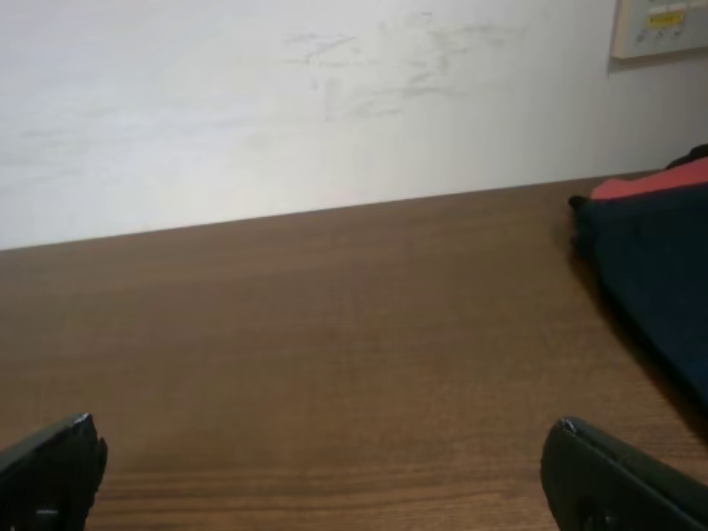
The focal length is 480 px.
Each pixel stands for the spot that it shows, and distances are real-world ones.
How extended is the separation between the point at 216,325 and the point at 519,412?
26.1 centimetres

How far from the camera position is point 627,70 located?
0.57 m

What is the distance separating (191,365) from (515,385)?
0.811 feet

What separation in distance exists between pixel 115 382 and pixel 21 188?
0.37m

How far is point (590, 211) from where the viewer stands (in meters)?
0.47

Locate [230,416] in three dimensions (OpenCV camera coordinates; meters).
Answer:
(-0.087, 0.106, 0.331)

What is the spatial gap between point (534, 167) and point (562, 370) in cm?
35.1

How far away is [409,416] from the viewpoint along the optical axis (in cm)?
31.8

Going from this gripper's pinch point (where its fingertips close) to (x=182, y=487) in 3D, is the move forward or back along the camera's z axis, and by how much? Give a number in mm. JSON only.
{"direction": "forward", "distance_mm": 190}

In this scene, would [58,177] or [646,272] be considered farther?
[58,177]

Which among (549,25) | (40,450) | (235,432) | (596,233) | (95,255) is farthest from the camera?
(95,255)

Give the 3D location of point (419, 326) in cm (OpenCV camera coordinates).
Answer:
(5.3, 5.0, 39.9)

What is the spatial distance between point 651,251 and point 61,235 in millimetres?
675

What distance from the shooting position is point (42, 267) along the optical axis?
1.846 feet

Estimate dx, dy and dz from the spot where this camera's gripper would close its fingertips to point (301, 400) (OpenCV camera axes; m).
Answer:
(-0.031, 0.061, 0.244)

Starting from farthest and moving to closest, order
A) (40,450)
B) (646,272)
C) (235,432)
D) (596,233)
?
(596,233), (646,272), (235,432), (40,450)

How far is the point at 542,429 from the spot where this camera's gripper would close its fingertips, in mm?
248

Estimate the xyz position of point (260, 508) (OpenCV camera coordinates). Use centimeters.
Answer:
(-5.4, 13.8, 26.9)

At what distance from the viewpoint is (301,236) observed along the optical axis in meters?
0.56

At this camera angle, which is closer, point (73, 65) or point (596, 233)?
point (596, 233)

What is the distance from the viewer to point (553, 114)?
0.59m

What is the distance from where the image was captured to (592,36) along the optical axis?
0.55 m

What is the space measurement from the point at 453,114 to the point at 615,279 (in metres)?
0.28

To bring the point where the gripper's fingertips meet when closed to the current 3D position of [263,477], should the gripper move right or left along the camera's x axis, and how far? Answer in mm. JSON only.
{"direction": "left", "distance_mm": 48}

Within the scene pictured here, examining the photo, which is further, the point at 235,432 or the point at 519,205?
the point at 519,205

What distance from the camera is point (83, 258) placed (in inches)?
22.48

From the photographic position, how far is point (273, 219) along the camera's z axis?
0.61 m
